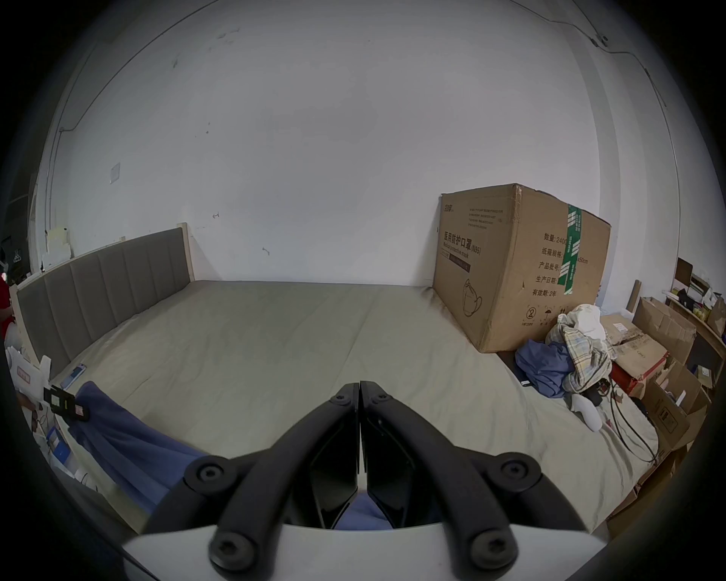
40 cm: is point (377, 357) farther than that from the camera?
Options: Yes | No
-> Yes
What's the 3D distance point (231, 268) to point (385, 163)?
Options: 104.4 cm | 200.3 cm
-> 104.4 cm
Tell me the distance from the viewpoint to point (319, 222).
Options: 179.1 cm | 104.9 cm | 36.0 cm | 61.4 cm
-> 104.9 cm
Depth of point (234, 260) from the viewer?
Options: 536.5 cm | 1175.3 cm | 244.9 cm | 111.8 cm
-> 111.8 cm
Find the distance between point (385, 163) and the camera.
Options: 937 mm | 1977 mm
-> 937 mm
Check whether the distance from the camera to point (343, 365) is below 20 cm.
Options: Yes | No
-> No
